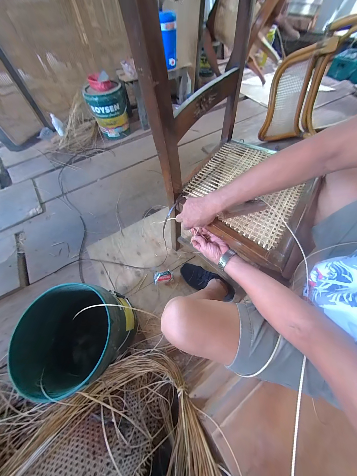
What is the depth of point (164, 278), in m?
0.834
